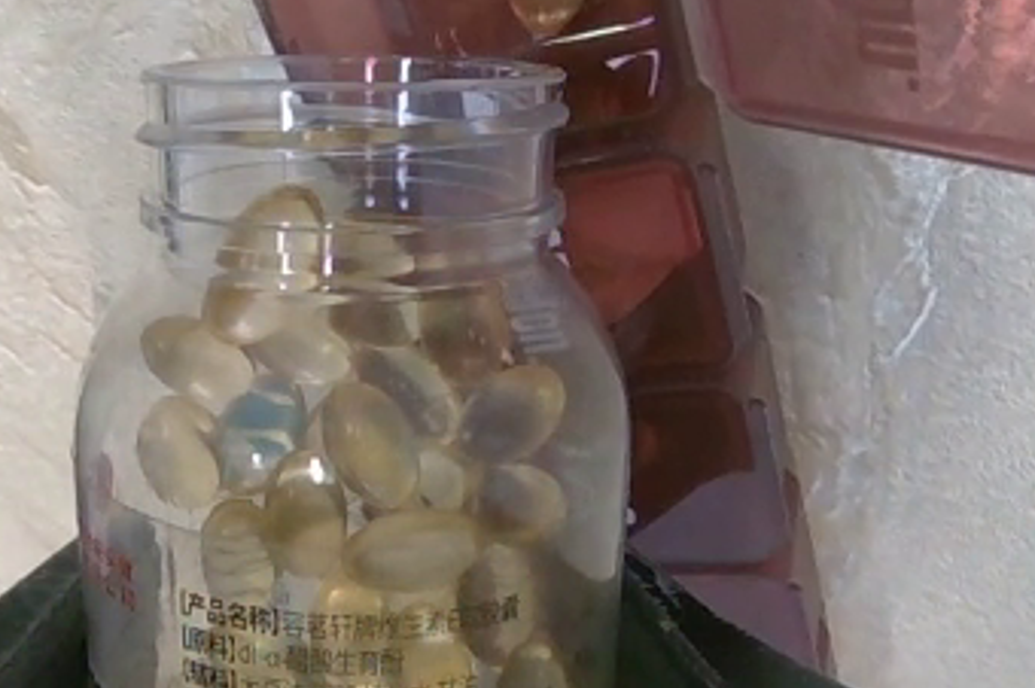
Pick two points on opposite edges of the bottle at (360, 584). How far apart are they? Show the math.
Real size ≈ 4.6 cm
Endpoints: (86, 584), (616, 584)
Size in the image = 616 − 86 = 530 px
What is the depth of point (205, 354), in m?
0.093
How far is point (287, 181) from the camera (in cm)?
9.1
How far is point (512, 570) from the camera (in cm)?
9.5
